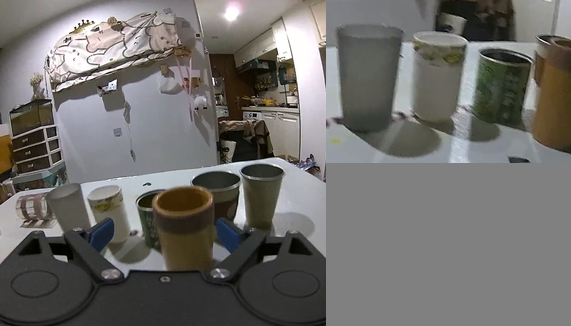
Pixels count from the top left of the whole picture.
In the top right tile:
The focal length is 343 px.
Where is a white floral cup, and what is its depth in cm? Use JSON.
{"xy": [438, 75], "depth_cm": 38.7}
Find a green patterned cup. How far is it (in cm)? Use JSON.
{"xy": [503, 91], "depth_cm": 41.2}
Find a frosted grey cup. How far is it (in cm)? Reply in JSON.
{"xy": [368, 77], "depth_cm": 36.1}
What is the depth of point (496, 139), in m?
0.390
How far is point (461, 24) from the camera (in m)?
1.488
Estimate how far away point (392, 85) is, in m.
0.386
